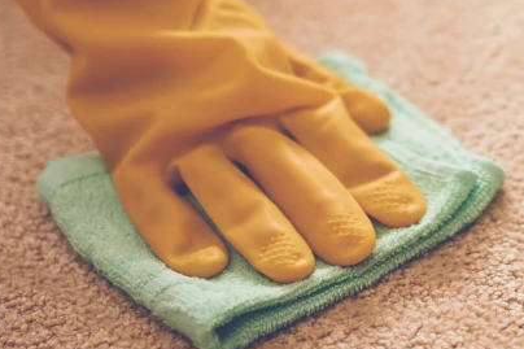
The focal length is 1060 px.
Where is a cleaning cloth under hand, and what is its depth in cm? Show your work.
Location: (240, 283)
Opposite edges: (100, 271), (501, 182)
Size in the image = √((501 − 100)² + (271 − 182)²) = 411 px
Actual size ≈ 16.5 cm
Depth = focal length × actual size ÷ size in the image = 1060 × 16.5 ÷ 411 = 42.6 cm
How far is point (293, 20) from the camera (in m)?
0.576
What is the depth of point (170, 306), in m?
0.402
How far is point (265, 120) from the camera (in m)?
0.451
